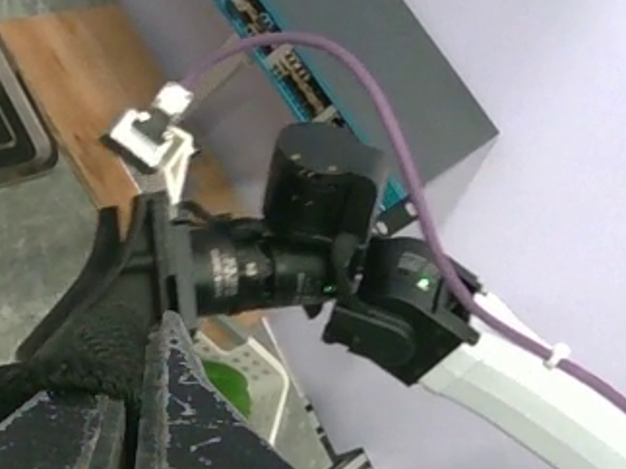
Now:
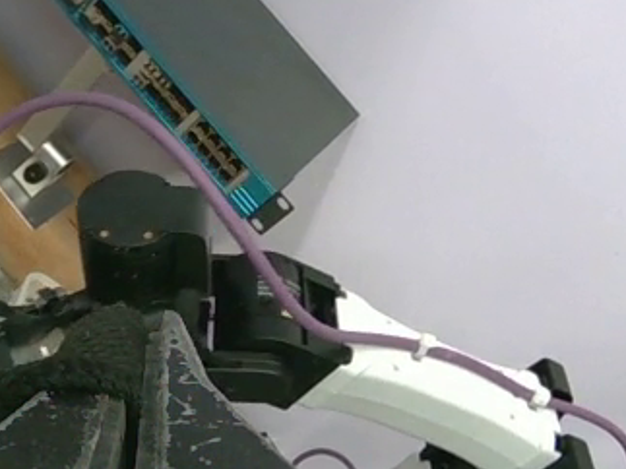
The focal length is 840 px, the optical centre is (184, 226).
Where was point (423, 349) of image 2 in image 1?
[554, 359]
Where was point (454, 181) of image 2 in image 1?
[595, 210]
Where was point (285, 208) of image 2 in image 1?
[413, 214]
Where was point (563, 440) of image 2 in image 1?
out of view
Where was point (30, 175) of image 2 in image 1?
hidden
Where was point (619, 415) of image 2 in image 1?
out of view
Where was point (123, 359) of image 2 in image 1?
on the gripper
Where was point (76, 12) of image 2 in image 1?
out of view
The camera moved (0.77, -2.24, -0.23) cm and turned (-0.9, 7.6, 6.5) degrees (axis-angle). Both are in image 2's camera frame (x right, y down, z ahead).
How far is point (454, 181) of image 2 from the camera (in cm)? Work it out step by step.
In image 1: (595, 210)
Lens distortion: small
With the camera's turn undone = (595, 210) rotated by (0.9, -7.6, -6.5) degrees = (460, 160)
Shift in y = 160 - 181 = -21 px
Pixels from centre = 160 - 226 = -66 px
Depth = (focal length * move down - pixels from centre * move ahead) / shift = (840 * (-2.24) - (-66) * (-0.23)) / (-21) = (-1881.6 - 15.18) / (-21) = -1896.78 / (-21) = 90.3 cm
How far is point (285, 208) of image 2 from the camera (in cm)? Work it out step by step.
In image 1: (413, 214)
Lens distortion: small
With the camera's turn undone = (413, 214) rotated by (0.9, -7.6, -6.5) degrees = (294, 182)
Shift in y = 182 - 208 = -26 px
Pixels from centre = 182 - 226 = -44 px
Depth = (focal length * move down - pixels from centre * move ahead) / shift = (840 * (-2.24) - (-44) * (-0.23)) / (-26) = (-1881.6 - 10.12) / (-26) = -1891.72 / (-26) = 72.8 cm
